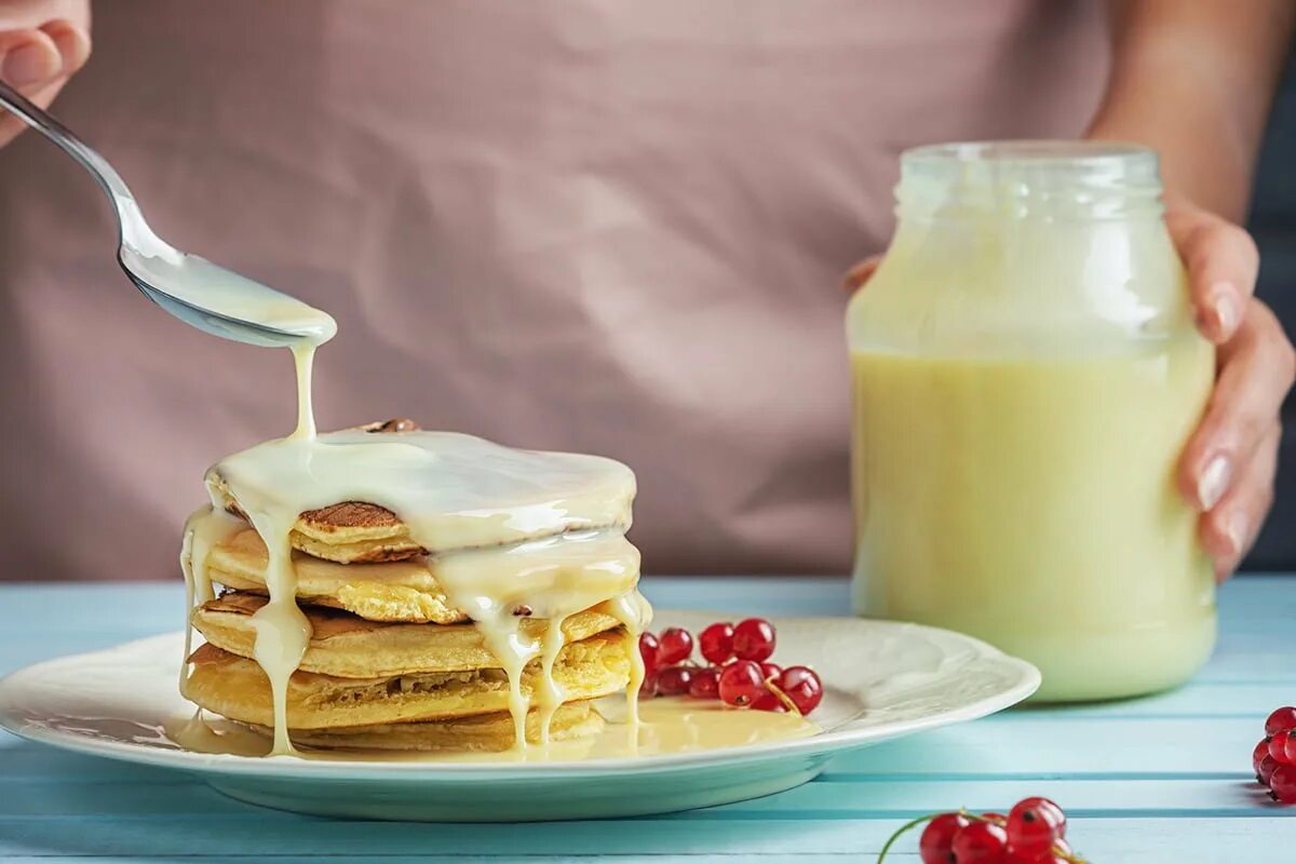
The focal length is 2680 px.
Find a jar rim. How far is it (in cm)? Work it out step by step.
Pixel: (1038, 160)
Endpoints: (901, 157), (1158, 162)
Span in the image = sqrt((1158 - 901)^2 + (162 - 157)^2) = 257 px
Real span ≈ 6.8 cm
Distance = focal length * real span / span in the image = 2680 * 6.8 / 257 = 70.9 cm
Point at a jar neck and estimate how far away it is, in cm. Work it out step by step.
Pixel: (1028, 183)
Endpoints: (895, 188), (1160, 180)
Span in the image = sqrt((1160 - 895)^2 + (188 - 180)^2) = 265 px
Real span ≈ 6.9 cm
Distance = focal length * real span / span in the image = 2680 * 6.9 / 265 = 69.8 cm
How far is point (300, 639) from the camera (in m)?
0.606
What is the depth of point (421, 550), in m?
0.604
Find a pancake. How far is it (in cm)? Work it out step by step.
Pixel: (395, 692)
Endpoints: (186, 696), (629, 676)
Span in the image = sqrt((629 - 186)^2 + (696 - 676)^2) = 443 px
Real span ≈ 10.1 cm
Distance = focal length * real span / span in the image = 2680 * 10.1 / 443 = 61.1 cm
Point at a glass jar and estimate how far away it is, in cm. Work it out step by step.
Pixel: (1033, 417)
Endpoints: (1002, 145), (1068, 697)
Span in the image = sqrt((1068 - 1002)^2 + (697 - 145)^2) = 556 px
Real span ≈ 14.6 cm
Distance = focal length * real span / span in the image = 2680 * 14.6 / 556 = 70.4 cm
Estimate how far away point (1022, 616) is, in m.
0.709
